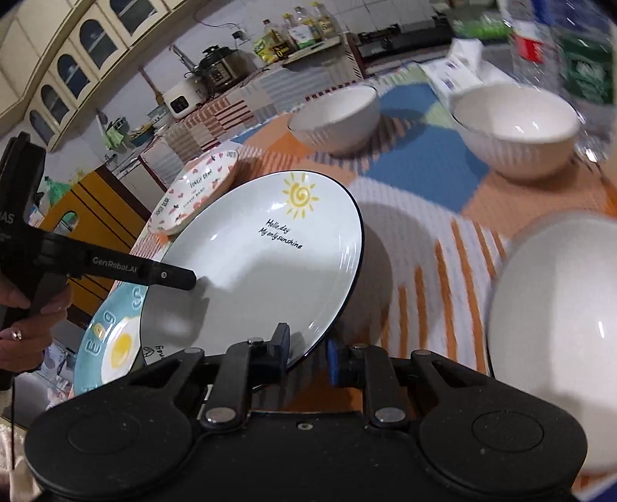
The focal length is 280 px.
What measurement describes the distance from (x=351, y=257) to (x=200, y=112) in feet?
4.803

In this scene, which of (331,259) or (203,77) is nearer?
(331,259)

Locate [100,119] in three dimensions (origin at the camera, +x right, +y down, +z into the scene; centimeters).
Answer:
(-162.4, -116.7, 163.2)

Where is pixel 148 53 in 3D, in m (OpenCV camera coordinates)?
(-1.021, -1.390, 1.282)

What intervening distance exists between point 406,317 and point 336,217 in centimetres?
8.1

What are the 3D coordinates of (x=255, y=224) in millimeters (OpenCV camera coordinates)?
(-42, -36, 240)

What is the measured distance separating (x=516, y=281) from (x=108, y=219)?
0.847 m

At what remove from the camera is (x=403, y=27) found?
1013mm

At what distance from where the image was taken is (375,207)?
25.8 cm

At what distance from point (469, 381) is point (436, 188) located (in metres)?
0.210

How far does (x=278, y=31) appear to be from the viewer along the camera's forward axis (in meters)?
1.181

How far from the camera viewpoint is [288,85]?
1123mm

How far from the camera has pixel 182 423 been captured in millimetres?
51

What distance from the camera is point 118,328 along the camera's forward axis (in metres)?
0.346

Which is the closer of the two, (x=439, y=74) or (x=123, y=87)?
(x=439, y=74)

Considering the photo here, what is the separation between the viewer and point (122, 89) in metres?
1.475

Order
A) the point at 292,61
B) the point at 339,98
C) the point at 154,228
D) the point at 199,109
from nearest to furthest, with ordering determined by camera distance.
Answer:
1. the point at 339,98
2. the point at 154,228
3. the point at 292,61
4. the point at 199,109

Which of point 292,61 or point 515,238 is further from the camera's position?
point 292,61

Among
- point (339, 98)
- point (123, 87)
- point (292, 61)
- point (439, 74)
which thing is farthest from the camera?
point (123, 87)

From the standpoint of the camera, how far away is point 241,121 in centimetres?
128.9

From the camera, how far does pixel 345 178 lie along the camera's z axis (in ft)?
1.015

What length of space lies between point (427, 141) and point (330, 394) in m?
0.277

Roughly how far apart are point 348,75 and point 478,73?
1.035m
